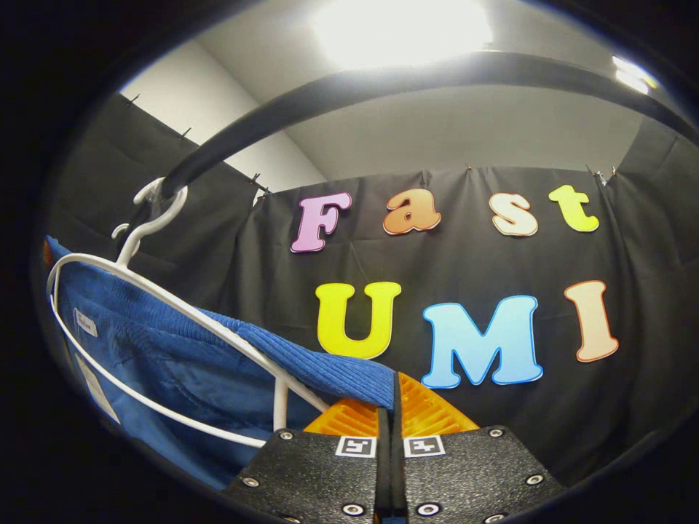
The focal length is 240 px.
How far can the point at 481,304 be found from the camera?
0.64m

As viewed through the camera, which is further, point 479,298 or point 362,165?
point 362,165

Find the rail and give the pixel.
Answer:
(374, 84)

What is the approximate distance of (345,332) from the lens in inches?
31.92

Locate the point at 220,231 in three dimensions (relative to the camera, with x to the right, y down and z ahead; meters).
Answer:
(-0.683, -0.178, 1.079)

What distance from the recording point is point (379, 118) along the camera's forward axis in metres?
1.86

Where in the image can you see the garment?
(228, 363)

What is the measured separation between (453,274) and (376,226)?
0.40m

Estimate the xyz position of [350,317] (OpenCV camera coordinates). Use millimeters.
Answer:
(0, 229, 831)

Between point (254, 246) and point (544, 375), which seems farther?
point (254, 246)

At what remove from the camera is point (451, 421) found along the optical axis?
0.07 m

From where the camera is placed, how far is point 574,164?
1548mm

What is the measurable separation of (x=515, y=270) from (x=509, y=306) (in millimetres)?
149

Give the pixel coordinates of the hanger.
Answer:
[187, 310]

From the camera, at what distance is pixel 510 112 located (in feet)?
4.39

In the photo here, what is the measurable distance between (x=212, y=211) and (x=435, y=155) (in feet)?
7.62

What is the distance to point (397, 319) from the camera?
76.3cm

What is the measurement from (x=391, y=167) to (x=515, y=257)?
236.9cm

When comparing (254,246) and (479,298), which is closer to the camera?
(479,298)

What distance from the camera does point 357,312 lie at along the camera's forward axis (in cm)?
83.0
